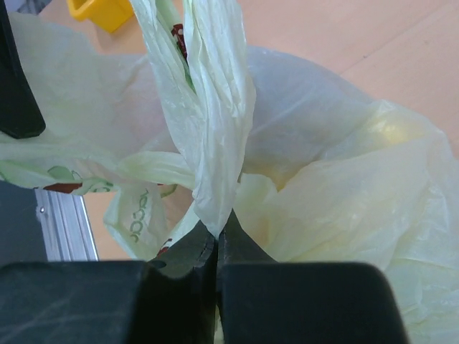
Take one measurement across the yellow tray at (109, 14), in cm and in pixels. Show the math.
True span ≈ 8.4 cm
Edge pixels: (72, 16), (131, 16)
Apparent span = 131 − 72 = 59 px
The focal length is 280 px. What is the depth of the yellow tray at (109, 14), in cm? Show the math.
Distance from the camera = focal length × true span ÷ apparent span = 280 × 8.4 ÷ 59 = 39.9 cm
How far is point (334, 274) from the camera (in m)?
0.034
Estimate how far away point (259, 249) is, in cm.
9.0
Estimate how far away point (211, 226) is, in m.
0.108
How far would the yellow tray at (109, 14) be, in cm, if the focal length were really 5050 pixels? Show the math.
Distance from the camera = focal length × true span ÷ apparent span = 5050 × 8.4 ÷ 59 = 719.0 cm
